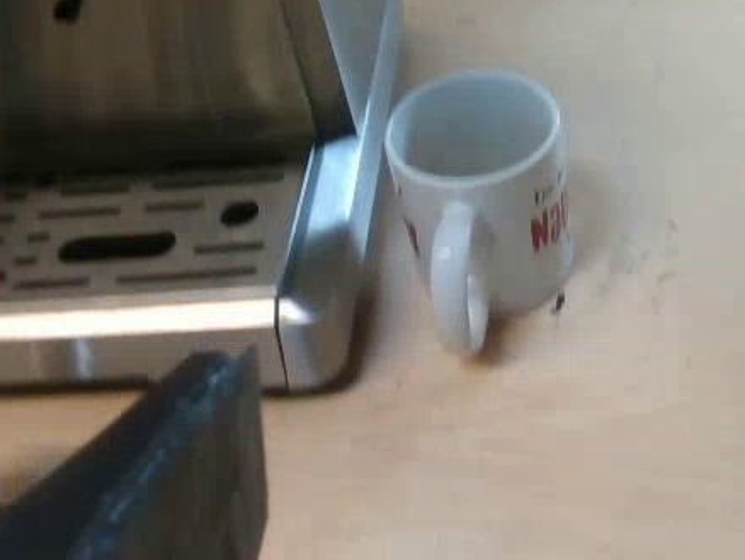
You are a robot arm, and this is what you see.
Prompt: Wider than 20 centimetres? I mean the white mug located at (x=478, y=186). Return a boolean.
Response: false

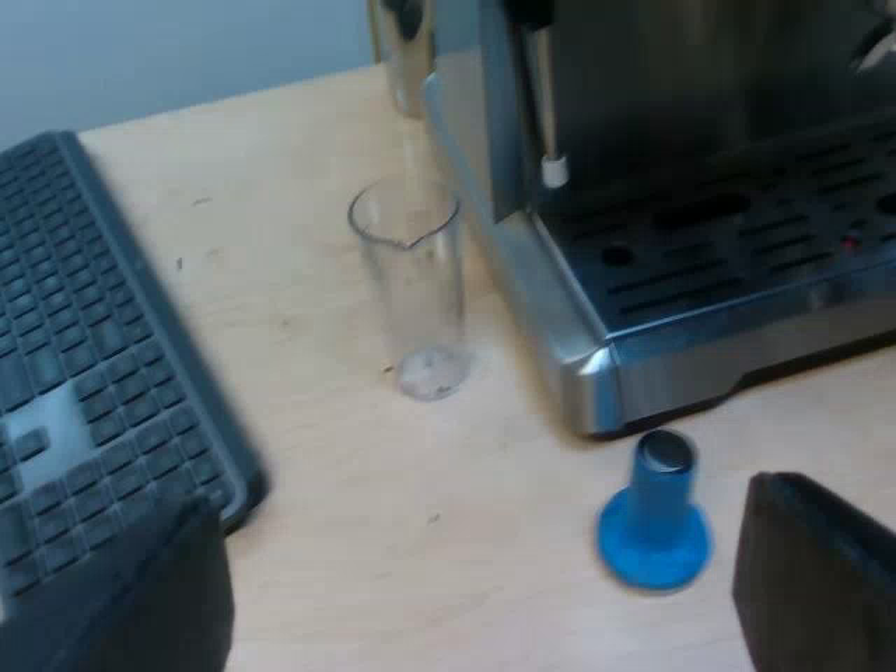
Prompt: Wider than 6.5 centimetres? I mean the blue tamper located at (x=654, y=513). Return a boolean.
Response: false

